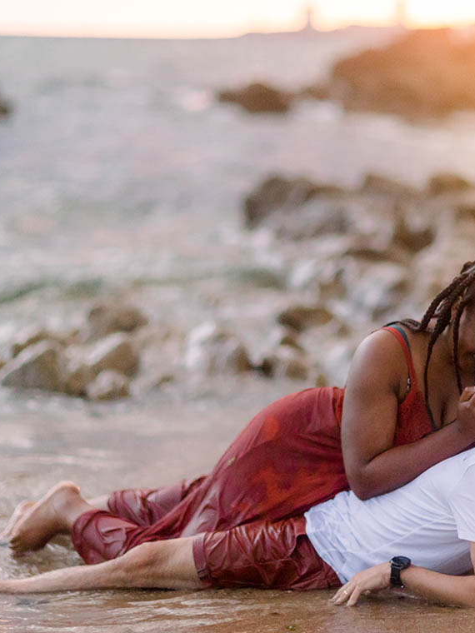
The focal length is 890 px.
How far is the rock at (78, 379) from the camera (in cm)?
712.7
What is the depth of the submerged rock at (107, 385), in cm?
712.5
